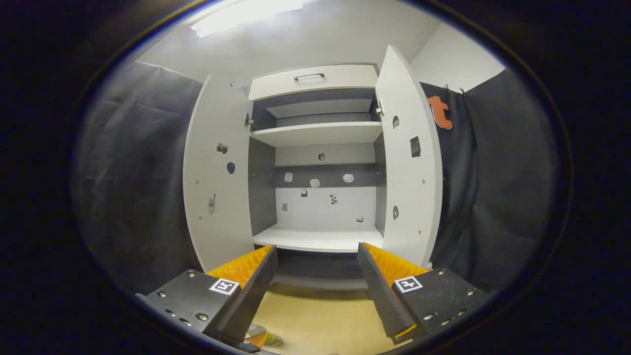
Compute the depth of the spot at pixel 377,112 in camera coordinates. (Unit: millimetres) It's roughly 433 mm from the lens.
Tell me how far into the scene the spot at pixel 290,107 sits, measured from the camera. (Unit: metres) About 0.641 m.
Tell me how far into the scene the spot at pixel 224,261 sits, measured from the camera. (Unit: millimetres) It's about 335 mm away.
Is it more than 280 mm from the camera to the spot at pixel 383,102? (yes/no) Yes
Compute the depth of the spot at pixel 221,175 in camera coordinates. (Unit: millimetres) About 371 mm.
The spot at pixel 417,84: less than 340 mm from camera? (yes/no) Yes
